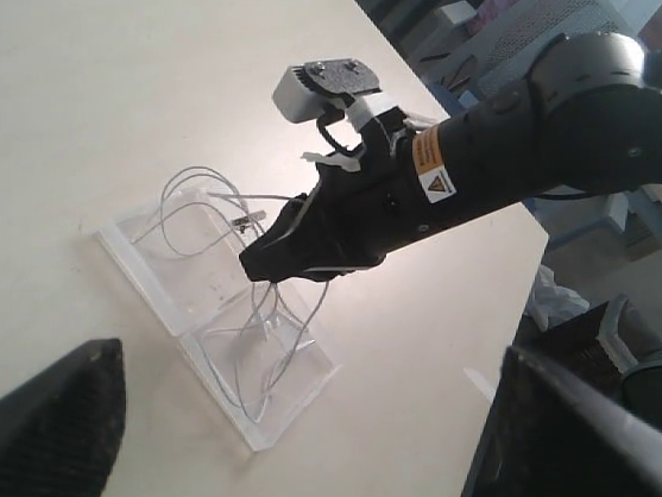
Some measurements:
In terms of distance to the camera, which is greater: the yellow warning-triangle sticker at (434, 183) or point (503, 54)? Point (503, 54).
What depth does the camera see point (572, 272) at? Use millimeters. Around 2701 millimetres.
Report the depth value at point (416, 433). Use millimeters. Around 502 millimetres.
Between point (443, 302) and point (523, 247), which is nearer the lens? Point (443, 302).
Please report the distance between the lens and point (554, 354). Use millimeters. Around 1999 millimetres.
